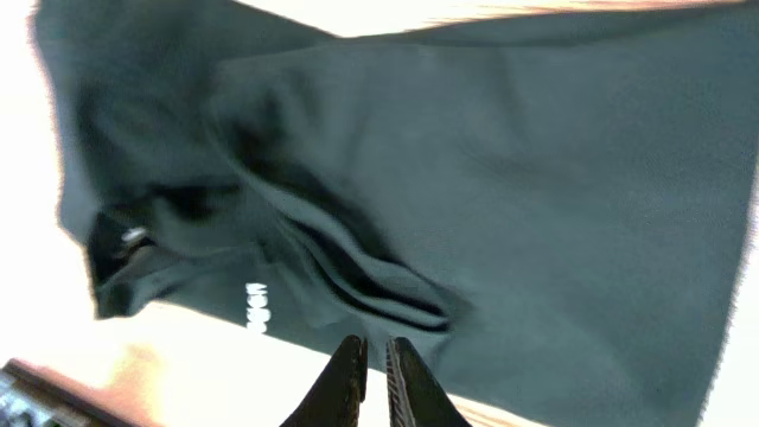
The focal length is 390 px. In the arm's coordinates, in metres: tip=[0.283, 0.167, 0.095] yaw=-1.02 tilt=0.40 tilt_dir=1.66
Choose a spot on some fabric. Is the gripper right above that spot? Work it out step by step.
Fabric: pixel (465, 184)
Going straight down, the gripper lands at: (452, 235)
Error right in the picture ≈ 0.004 m
Error up in the picture ≈ 0.026 m
Picture right, in the arm's axes = (cos(yaw), sin(yaw)) = (cos(-1.02), sin(-1.02)) = (0.523, -0.852)
Picture up, in the arm's axes = (-sin(yaw), cos(yaw)) = (0.852, 0.523)
Move = error right × picture right + error up × picture up = 0.004 × (0.523, -0.852) + 0.026 × (0.852, 0.523) = (0.024, 0.010) m
New position = tip + move = (0.283, 0.167) + (0.024, 0.010) = (0.307, 0.177) m
Length of the move = √(0.024² + 0.010²) = 0.026 m
Lined up (within 0.02 m)? 0.026 ≥ 0.02, so no
